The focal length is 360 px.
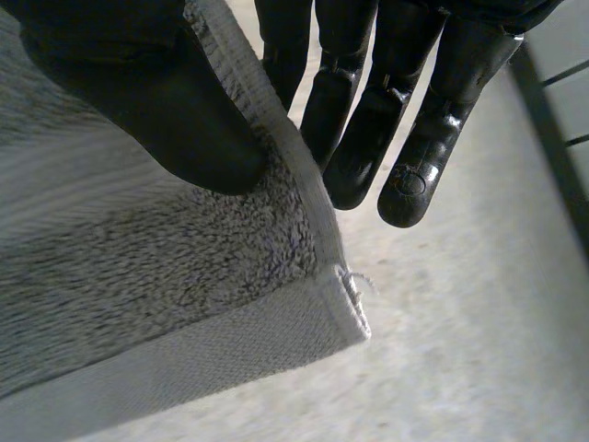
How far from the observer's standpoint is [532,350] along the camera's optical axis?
0.83m

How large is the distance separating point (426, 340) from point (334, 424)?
248 millimetres

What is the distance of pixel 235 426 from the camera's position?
559 mm

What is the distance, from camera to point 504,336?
80.3 centimetres

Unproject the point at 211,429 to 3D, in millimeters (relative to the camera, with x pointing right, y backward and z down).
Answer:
(-121, -545, 320)

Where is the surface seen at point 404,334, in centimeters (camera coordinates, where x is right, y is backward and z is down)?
(22.2, -70.8, 22.8)

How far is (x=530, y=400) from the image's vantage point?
797 millimetres

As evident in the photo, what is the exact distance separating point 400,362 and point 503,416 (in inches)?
11.42

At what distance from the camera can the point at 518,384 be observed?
794mm

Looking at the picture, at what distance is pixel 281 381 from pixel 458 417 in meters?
0.39

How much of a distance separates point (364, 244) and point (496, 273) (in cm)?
35.4

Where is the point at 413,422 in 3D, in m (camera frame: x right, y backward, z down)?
(0.232, -0.681, 0.387)

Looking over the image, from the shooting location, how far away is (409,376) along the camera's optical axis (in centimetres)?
69.6

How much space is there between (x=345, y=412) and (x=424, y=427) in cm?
17.9

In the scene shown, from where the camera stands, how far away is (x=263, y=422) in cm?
57.8

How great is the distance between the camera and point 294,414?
1.966ft

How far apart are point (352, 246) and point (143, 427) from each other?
45.0 cm

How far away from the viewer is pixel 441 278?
0.77m
